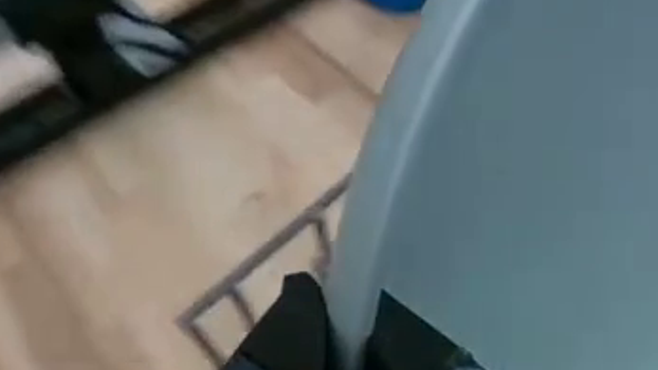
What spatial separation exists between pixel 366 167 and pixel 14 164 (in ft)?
1.68

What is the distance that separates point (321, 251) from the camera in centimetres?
43.6

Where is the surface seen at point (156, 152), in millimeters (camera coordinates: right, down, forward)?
(-149, -28, 514)

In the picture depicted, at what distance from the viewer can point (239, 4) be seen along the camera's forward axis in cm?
61.5

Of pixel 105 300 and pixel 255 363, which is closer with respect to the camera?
pixel 255 363

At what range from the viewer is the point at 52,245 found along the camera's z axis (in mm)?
460

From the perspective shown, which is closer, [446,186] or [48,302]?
[446,186]

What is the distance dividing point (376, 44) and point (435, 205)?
0.48m

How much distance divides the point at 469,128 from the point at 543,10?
0.03 m

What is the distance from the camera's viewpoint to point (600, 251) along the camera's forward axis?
0.16 meters

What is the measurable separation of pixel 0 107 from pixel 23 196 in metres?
0.11

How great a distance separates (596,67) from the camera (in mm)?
134

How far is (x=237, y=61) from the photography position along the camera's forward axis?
0.58 m

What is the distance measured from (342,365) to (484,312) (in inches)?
2.30

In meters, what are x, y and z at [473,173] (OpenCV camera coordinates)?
(0.028, -0.002, 0.123)

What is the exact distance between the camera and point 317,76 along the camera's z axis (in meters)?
0.55

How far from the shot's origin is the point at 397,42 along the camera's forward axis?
575mm

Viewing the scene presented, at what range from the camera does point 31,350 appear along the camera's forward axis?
404 mm

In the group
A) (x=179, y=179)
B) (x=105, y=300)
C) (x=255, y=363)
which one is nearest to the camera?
(x=255, y=363)

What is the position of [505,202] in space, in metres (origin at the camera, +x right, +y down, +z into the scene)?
(0.036, 0.004, 0.132)

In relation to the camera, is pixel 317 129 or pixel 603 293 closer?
pixel 603 293

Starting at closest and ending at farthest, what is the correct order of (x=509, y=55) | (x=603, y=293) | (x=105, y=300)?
(x=509, y=55)
(x=603, y=293)
(x=105, y=300)

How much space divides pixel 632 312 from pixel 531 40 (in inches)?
3.77
